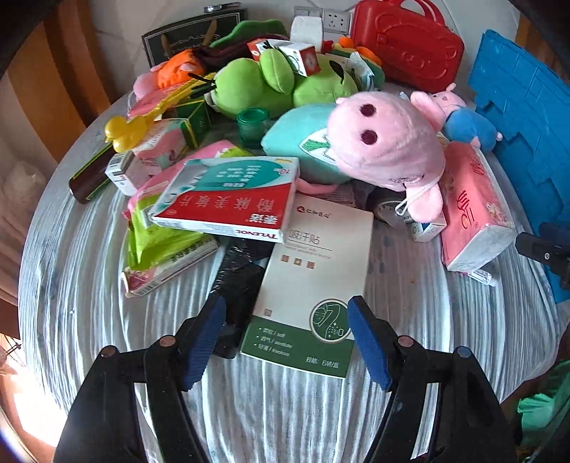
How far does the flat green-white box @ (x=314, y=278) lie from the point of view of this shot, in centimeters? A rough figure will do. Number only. 15
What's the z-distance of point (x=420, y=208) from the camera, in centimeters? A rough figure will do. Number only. 15
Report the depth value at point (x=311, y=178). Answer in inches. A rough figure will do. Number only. 7
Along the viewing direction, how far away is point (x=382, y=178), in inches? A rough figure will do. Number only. 5
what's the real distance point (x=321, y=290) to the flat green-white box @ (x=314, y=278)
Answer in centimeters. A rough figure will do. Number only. 1
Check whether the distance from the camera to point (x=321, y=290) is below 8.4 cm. no
